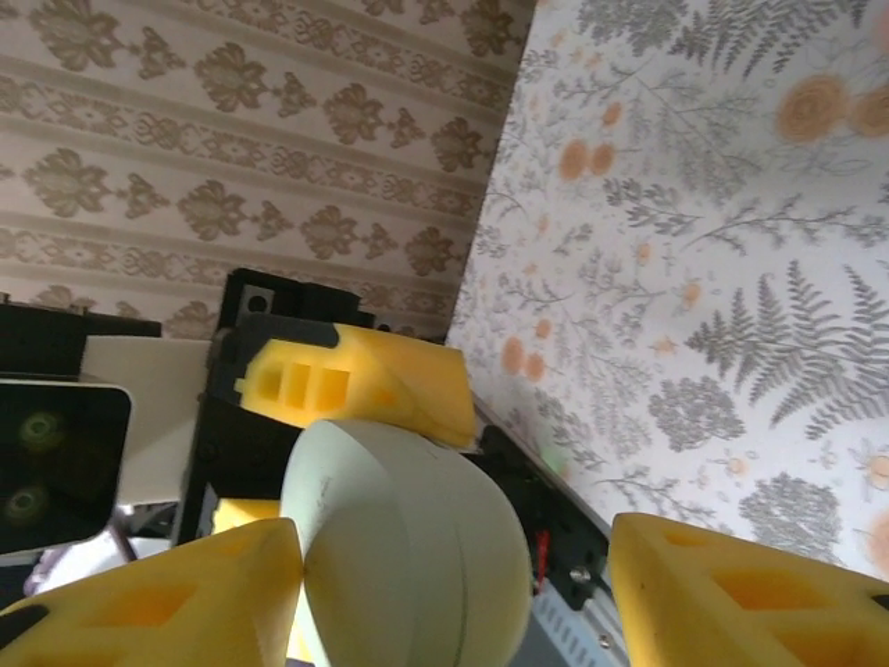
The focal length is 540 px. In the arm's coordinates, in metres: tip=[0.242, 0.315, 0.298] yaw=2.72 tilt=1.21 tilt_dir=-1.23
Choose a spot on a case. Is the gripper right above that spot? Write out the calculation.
Case: at (417, 556)
Spot straight below the gripper: (455, 539)
Error right in the picture ≈ 0.015 m (as if seen from straight overhead; perspective puts the point's pixel left of the landing spot)
Error up in the picture ≈ -0.001 m
Picture right, in the arm's axes = (cos(yaw), sin(yaw)) = (cos(2.72), sin(2.72)) = (-0.912, 0.409)
Picture up, in the arm's axes = (-sin(yaw), cos(yaw)) = (-0.409, -0.912)
Move = error right * picture right + error up * picture up = 0.015 * (-0.912, 0.409) + (-0.001) * (-0.409, -0.912) = (-0.013, 0.007) m
Target = tip + move = (0.242, 0.315) + (-0.013, 0.007) = (0.229, 0.322) m
Distance to move = sqrt((-0.013)^2 + 0.007^2) = 0.015 m
Lined up (within 0.02 m)? 0.015 < 0.02, so yes
